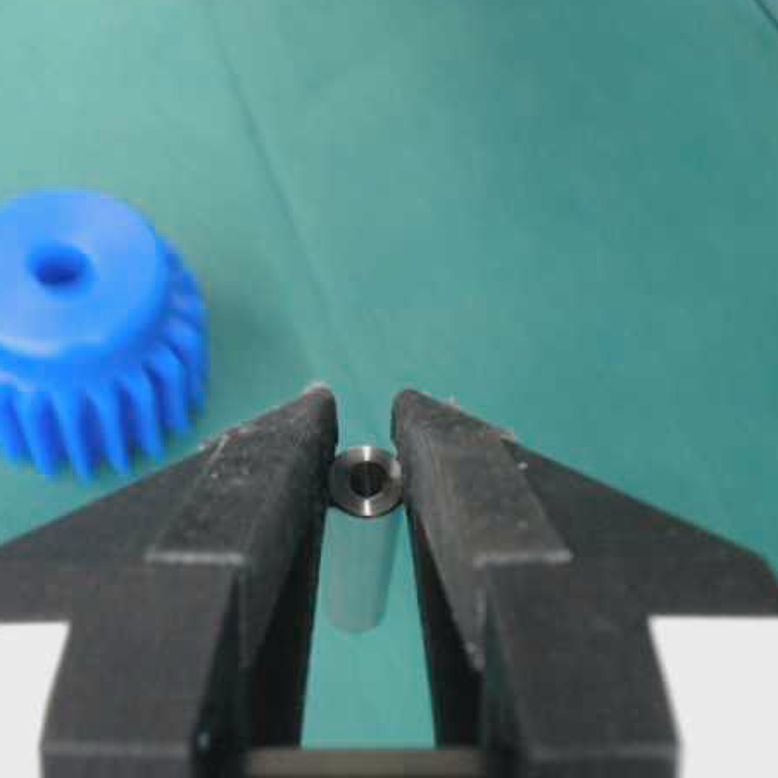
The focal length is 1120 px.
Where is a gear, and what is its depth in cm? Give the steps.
Location: (71, 313)
Opposite edges: (7, 204), (135, 449)
Apparent size = sqrt((135 - 7)**2 + (449 - 204)**2) = 276 px
Real size ~ 6.8 cm
Depth = focal length * real size / apparent size = 1120 * 6.8 / 276 = 27.6 cm
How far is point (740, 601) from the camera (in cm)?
8.1
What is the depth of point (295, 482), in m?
0.114
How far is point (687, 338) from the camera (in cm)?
32.7
